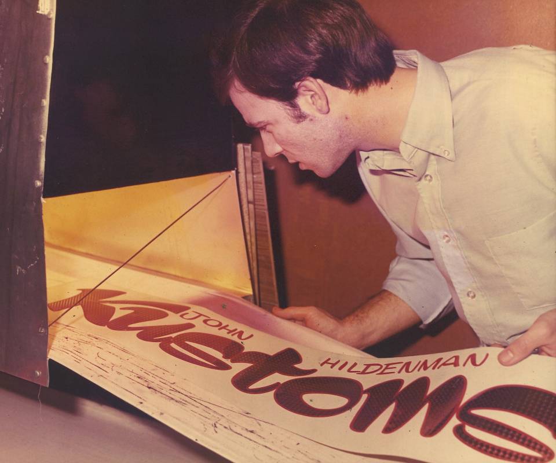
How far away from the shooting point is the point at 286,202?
45.6 inches

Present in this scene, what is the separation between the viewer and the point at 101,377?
630 millimetres

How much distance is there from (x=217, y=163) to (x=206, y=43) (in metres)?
0.23

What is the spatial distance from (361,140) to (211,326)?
1.40 ft

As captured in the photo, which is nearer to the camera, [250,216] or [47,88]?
[47,88]

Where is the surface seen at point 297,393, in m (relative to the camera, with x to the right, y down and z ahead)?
(0.03, 0.22, 0.62)

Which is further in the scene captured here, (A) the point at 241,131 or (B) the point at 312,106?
(A) the point at 241,131

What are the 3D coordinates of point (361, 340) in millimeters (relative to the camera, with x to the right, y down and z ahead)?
(169, 220, 934)

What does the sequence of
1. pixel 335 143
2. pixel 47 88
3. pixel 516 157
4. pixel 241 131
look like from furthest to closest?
pixel 241 131
pixel 335 143
pixel 516 157
pixel 47 88

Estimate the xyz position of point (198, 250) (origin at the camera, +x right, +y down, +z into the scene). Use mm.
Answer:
(-169, 42, 987)

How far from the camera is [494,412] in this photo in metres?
0.51

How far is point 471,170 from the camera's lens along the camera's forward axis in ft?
2.43

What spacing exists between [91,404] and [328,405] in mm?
399

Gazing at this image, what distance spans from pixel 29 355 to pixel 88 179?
0.27m

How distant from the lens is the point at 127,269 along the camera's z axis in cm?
97

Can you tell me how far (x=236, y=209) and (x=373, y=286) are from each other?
37 cm

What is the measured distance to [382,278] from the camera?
1.06 metres

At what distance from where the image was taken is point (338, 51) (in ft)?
2.41

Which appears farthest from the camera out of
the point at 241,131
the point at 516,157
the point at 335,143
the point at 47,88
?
the point at 241,131

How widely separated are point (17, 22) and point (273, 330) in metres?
0.60

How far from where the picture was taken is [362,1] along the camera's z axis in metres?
0.92

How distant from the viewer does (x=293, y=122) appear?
0.81m
